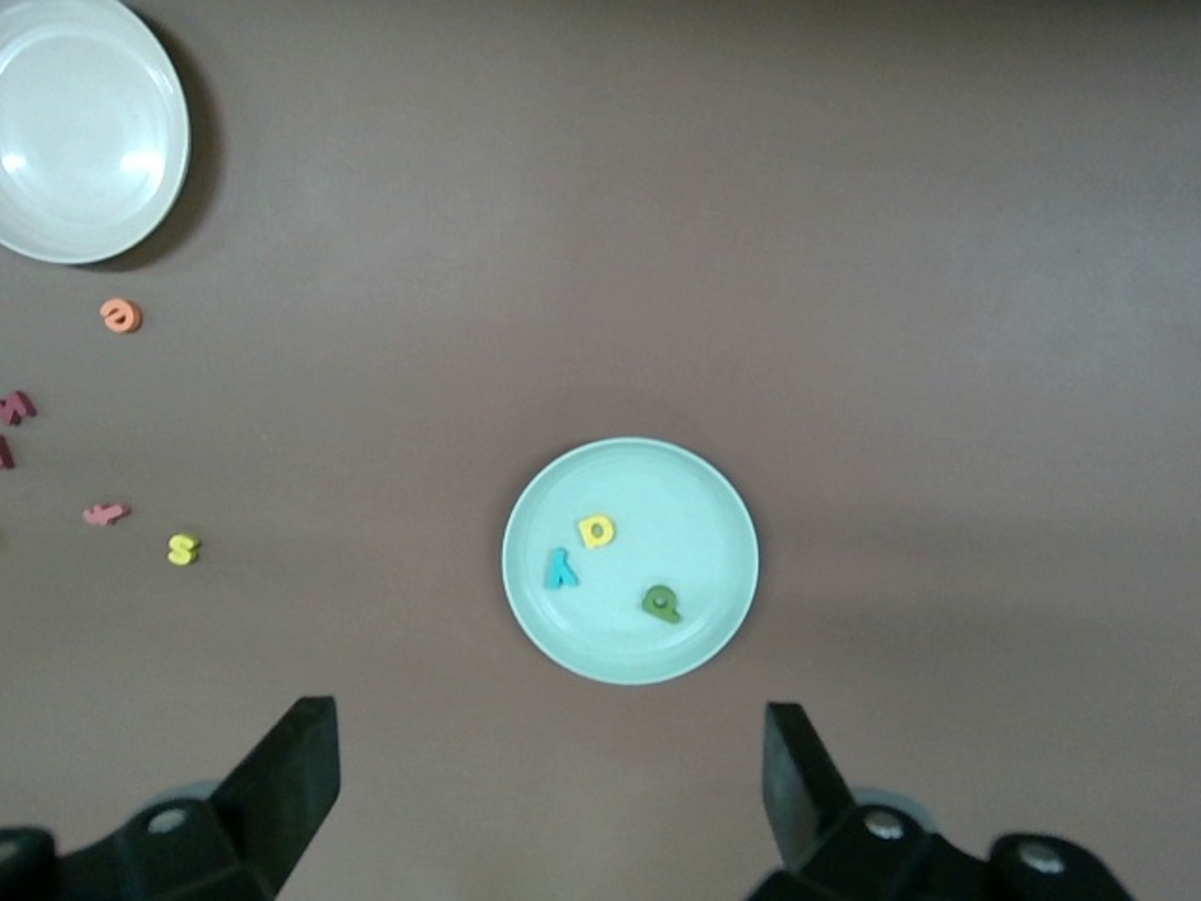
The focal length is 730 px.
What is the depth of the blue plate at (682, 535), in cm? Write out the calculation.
True size ≈ 19.7 cm
Edges: (503, 561), (757, 561)
Apparent size = 757 − 503 = 254 px
Distance = focal length × true size / apparent size = 730 × 19.7 / 254 = 56.6 cm
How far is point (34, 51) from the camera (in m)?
0.538
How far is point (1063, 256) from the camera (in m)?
0.536
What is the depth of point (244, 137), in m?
0.550
